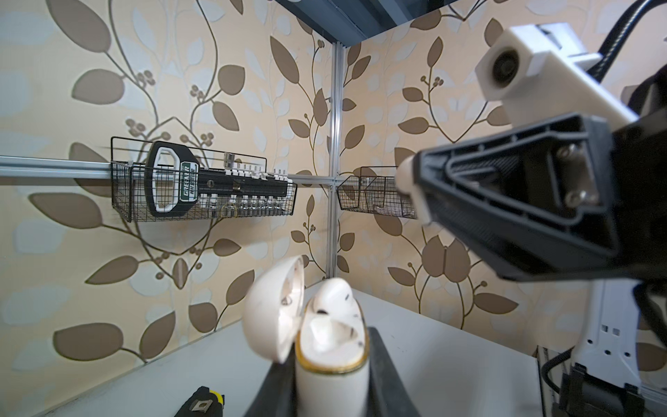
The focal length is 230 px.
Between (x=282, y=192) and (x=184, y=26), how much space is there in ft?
1.444

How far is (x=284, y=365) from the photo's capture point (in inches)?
2.84

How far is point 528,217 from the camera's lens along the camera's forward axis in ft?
0.326

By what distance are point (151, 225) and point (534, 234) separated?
679 millimetres

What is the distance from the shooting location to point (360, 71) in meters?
0.948

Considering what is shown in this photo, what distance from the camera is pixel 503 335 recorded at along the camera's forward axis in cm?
68.4

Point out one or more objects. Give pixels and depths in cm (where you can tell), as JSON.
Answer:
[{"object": "wire basket", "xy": [122, 202]}, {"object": "seated earbud", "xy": [332, 292], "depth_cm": 8.7}, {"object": "black tool holder", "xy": [173, 184], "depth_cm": 43.7}]

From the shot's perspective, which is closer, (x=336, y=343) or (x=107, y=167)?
(x=336, y=343)

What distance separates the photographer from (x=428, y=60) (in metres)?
0.779

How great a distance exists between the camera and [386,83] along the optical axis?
87.6 centimetres

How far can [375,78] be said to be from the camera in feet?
2.974

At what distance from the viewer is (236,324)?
680mm

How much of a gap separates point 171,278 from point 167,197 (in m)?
0.256

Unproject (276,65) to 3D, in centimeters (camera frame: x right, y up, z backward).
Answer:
(-19.0, 44.7, -77.5)

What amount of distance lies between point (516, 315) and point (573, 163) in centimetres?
75.8

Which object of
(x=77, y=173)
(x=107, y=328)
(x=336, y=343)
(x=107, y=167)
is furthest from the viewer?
(x=107, y=328)

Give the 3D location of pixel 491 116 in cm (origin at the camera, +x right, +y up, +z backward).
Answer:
(46.1, 25.0, -67.5)

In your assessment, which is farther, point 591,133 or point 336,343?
point 591,133
